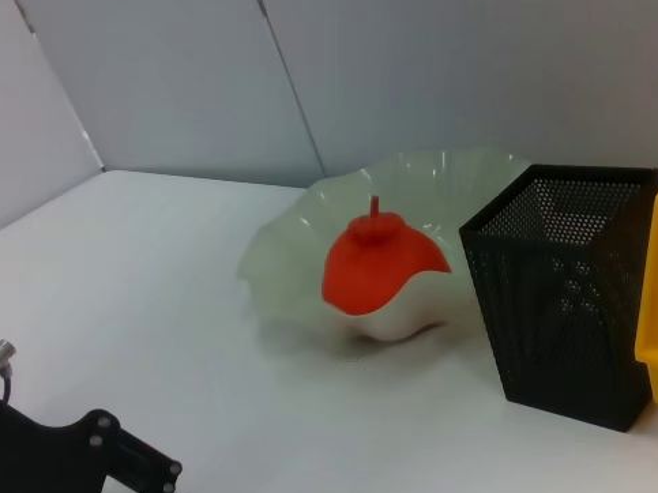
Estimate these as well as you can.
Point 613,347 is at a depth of 377 millimeters.
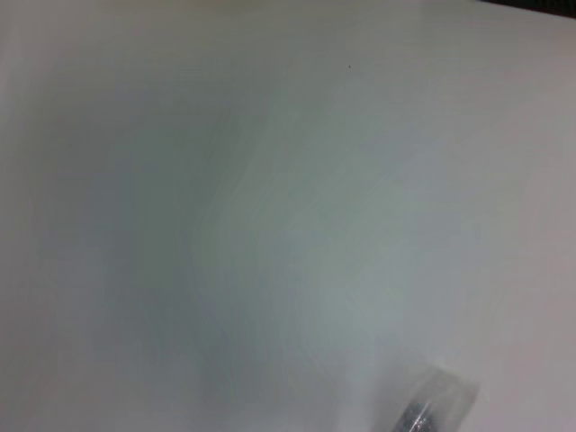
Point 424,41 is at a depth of 244 millimeters.
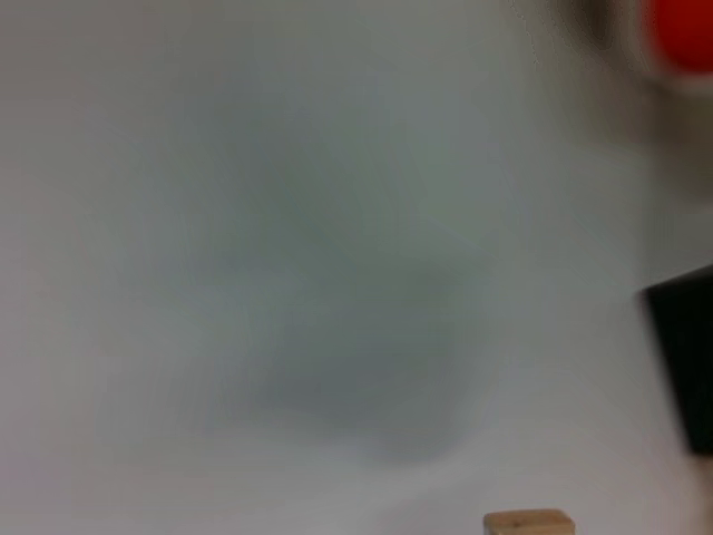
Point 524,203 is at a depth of 278 millimeters.
